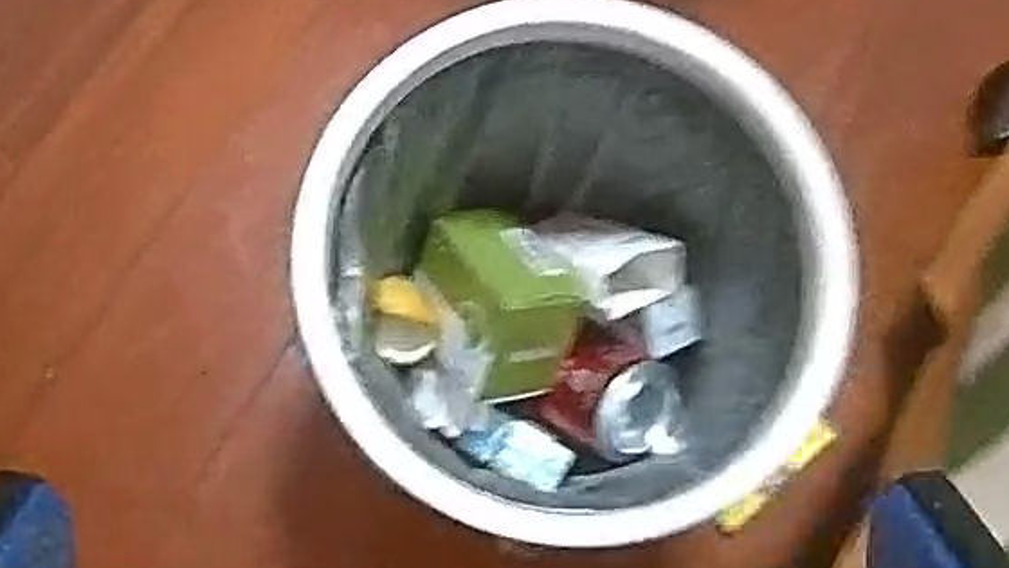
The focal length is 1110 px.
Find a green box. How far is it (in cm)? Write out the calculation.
Pixel: (521, 305)
Endpoints: (478, 211), (539, 392)
Apparent size = √((539 - 478)² + (392 - 211)²) = 191 px
Physical size ≈ 10.4 cm
Distance = focal length · physical size / apparent size = 1110 · 10.4 / 191 = 60.4 cm
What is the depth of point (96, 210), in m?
0.731
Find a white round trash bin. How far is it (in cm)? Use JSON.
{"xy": [550, 101], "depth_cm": 54.9}
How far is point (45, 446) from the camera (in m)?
0.670
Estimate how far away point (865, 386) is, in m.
0.710
